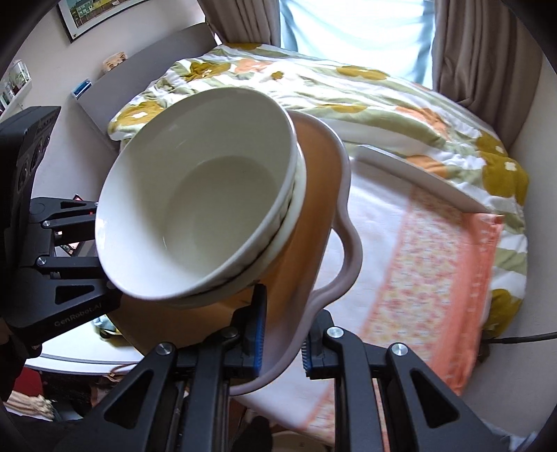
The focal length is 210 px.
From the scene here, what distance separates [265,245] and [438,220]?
1.013 feet

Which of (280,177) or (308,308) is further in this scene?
(280,177)

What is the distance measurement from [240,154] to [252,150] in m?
0.01

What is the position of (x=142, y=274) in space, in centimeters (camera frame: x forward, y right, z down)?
(9.0, -6.8, 1.9)

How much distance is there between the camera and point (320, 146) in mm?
106

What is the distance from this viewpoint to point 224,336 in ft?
0.25

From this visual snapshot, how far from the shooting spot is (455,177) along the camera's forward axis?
0.48 meters

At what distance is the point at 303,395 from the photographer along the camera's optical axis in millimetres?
192

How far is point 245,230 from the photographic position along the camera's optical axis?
4.46 inches

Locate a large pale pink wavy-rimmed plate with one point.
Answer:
[344, 243]

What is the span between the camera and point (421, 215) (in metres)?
0.27

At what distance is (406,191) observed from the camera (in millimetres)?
286

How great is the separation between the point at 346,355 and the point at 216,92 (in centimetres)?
14.1

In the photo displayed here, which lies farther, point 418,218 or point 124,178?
point 418,218

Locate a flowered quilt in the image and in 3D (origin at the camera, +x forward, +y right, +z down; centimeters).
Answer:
(348, 83), at (74.0, 30.9, -68.6)

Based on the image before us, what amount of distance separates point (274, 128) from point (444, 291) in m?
0.28

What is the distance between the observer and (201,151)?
125 millimetres

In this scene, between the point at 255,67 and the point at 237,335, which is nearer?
the point at 237,335

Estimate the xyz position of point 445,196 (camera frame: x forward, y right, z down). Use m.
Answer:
(0.262, 0.267, -0.065)
